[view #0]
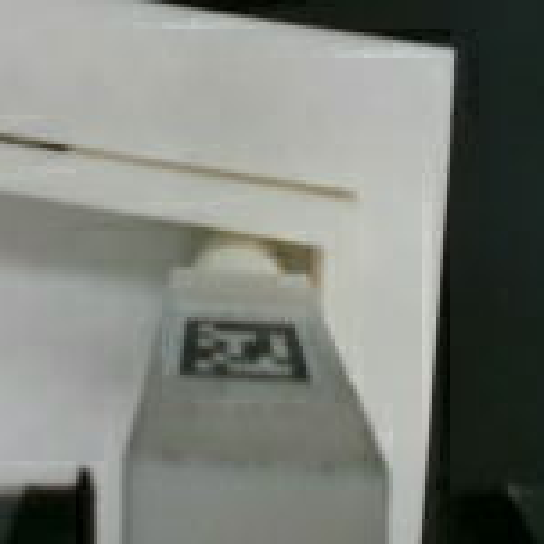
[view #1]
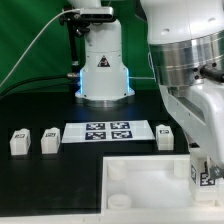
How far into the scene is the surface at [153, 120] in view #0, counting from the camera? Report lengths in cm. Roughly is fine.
about 13cm
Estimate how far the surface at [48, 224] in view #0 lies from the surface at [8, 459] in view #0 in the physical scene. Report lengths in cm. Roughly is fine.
about 4cm
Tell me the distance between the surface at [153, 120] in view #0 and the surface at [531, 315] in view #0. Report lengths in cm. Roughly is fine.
about 11cm
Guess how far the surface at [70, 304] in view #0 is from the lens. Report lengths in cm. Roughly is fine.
about 16cm
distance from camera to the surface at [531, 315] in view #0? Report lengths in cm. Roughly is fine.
about 17cm
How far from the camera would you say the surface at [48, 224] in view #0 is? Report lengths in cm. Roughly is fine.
about 15cm
